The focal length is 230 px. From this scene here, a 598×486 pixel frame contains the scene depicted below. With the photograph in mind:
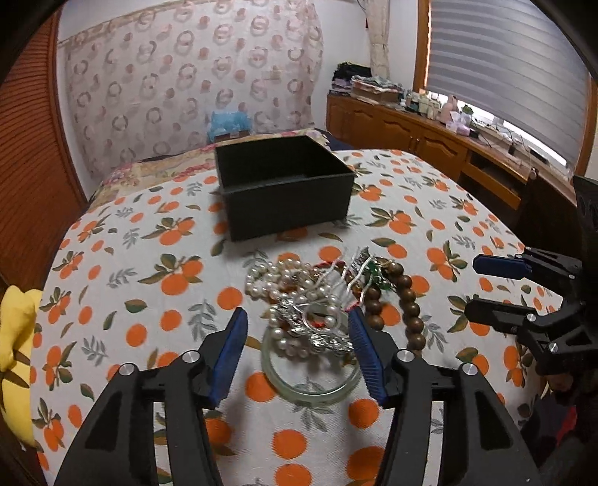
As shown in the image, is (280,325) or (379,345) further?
(280,325)

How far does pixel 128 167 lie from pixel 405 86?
7.188 ft

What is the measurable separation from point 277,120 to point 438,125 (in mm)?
1387

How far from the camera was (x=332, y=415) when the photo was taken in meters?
0.117

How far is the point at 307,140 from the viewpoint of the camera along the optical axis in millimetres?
283

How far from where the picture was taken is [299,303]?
0.157m

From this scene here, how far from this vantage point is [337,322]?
15.1 centimetres

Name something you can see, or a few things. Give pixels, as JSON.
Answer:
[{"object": "glass bangle", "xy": [310, 377]}]

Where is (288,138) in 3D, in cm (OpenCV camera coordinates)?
(-1.3, -15.6, 28.2)

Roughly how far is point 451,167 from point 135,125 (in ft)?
7.722

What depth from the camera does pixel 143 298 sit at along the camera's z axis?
16.7 cm

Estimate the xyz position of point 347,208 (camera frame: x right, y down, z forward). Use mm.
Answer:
(53, -49, 241)

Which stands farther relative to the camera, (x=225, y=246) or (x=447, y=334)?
(x=225, y=246)

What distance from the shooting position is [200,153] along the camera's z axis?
1.160 m

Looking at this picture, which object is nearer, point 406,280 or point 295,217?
point 406,280

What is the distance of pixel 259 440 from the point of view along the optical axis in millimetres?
103

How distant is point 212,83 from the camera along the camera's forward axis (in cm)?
143.3

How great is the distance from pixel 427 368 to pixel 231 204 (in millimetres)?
178
